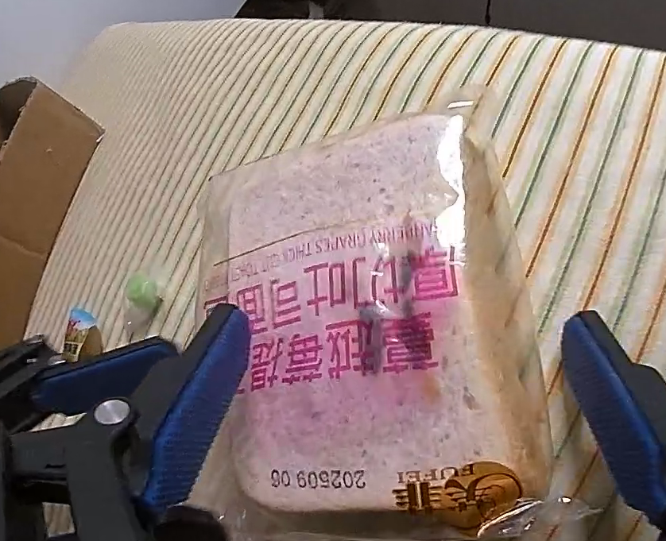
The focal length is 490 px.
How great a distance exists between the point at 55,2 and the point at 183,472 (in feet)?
1.581

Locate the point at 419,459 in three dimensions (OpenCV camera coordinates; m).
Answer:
(0.017, 0.040, 0.096)

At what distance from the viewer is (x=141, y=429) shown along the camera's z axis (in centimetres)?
7.3

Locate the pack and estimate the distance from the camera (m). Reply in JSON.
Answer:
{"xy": [367, 320], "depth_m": 0.112}

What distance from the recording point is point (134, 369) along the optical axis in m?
0.156

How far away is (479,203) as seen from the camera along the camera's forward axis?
0.112 m

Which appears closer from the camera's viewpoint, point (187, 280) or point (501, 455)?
point (501, 455)

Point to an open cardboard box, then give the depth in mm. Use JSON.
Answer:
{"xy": [17, 225], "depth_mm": 267}

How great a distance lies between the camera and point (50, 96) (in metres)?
0.267

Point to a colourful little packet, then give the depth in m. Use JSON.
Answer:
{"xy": [81, 332], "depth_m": 0.214}

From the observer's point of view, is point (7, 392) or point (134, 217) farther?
point (134, 217)

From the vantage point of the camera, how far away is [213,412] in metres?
0.092

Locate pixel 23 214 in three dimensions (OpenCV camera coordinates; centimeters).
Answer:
(-20.0, -2.7, 26.9)

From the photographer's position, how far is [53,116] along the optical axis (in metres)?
0.272

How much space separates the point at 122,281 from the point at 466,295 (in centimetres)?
18.8

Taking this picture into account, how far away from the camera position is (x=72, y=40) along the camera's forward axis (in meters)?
0.405

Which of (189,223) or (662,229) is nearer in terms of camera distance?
(662,229)

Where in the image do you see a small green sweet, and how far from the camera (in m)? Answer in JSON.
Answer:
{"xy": [142, 290], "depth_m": 0.214}

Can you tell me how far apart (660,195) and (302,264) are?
0.326ft

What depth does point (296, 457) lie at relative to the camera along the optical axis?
11.3 centimetres

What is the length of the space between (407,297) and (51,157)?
0.273m
